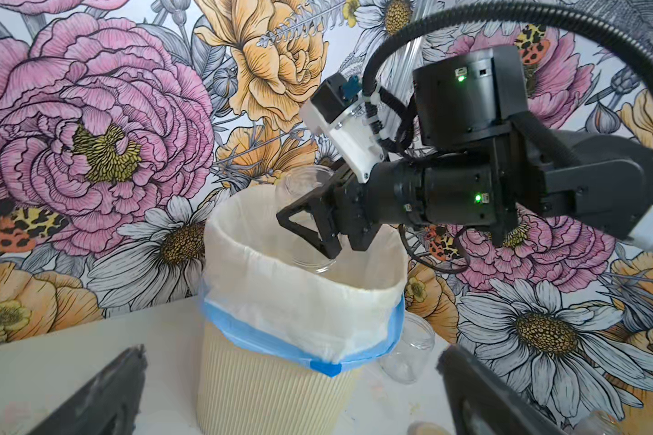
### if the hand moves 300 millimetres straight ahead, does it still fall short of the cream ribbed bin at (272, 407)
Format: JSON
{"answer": false}

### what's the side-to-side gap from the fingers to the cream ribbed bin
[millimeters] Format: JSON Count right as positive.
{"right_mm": -30}

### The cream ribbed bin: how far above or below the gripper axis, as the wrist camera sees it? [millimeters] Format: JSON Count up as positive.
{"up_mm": -286}

